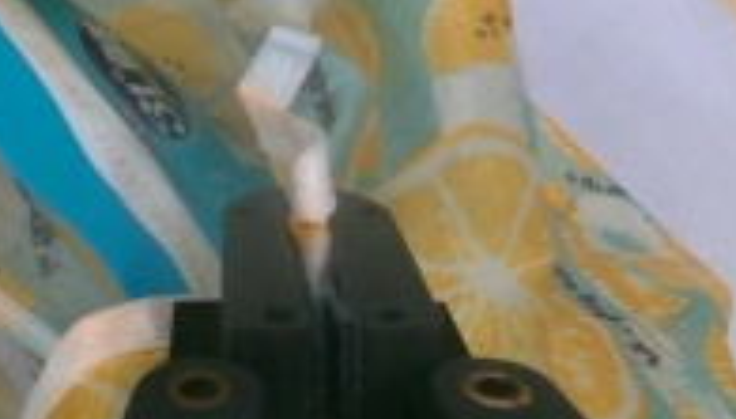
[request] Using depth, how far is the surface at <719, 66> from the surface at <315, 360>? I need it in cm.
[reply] 36.7 centimeters
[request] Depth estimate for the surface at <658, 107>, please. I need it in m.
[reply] 0.391 meters
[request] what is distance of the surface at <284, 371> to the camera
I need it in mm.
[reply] 78 millimeters
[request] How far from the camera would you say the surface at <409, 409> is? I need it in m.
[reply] 0.077 meters
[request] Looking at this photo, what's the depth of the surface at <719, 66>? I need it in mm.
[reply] 401 millimeters
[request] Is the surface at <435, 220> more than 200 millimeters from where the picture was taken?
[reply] no
